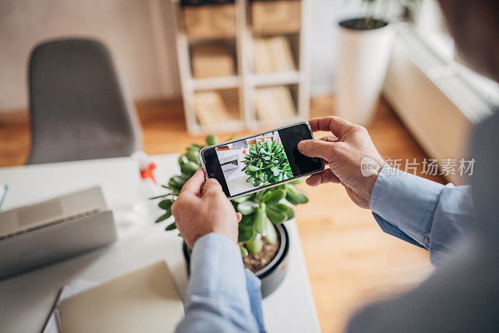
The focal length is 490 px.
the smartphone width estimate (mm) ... 79
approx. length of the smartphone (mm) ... 168
